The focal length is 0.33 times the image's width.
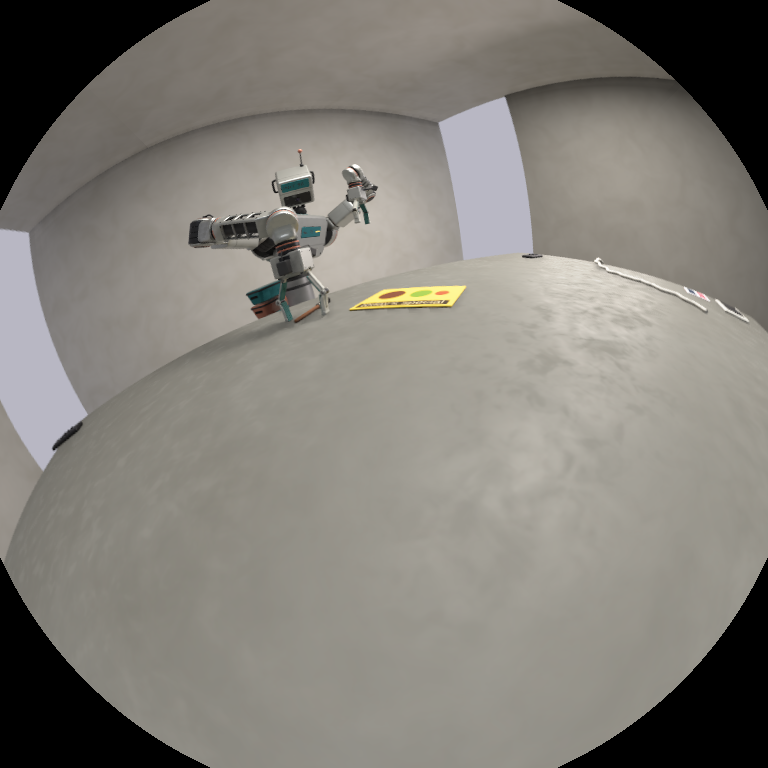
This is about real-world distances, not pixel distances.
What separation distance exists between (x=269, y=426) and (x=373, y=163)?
3.617 meters

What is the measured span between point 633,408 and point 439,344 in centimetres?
26.9

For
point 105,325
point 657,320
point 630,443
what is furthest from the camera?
point 105,325

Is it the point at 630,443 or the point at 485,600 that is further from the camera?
the point at 630,443

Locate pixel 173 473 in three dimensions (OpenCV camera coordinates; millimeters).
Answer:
(-245, 104, 211)

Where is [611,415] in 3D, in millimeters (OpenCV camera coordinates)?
(215, 30, 171)

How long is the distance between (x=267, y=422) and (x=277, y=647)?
0.754 feet

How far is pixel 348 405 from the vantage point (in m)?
0.269

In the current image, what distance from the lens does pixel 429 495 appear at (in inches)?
6.30

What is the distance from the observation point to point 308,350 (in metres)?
0.436

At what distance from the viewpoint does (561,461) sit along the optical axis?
153 mm

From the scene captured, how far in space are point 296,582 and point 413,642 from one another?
7.8 centimetres

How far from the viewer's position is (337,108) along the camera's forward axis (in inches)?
70.80

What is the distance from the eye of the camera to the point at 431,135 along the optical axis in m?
2.541

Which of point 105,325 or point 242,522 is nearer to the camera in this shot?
point 242,522

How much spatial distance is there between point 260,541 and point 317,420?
0.137 m

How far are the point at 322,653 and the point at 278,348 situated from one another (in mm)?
497

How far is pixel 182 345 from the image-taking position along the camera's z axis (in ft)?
7.057

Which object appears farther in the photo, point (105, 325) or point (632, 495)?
point (105, 325)

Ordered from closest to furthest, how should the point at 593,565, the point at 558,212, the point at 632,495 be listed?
the point at 593,565, the point at 632,495, the point at 558,212

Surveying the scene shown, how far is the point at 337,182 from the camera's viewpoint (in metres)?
2.338

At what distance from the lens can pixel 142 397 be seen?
0.460m

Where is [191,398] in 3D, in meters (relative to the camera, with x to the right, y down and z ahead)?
(-0.354, 0.027, 0.374)
